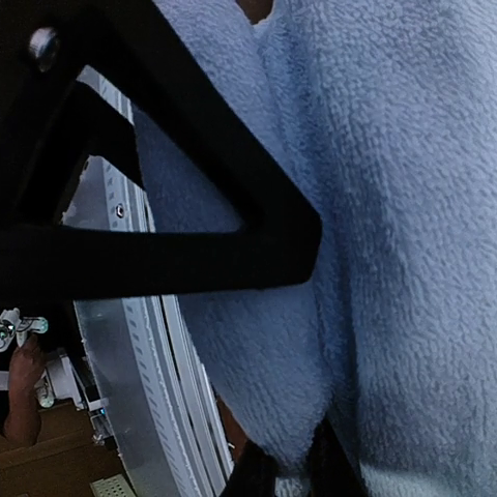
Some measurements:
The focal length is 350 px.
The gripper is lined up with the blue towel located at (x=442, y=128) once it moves 2.8 centimetres to the right and 8.3 centimetres up.
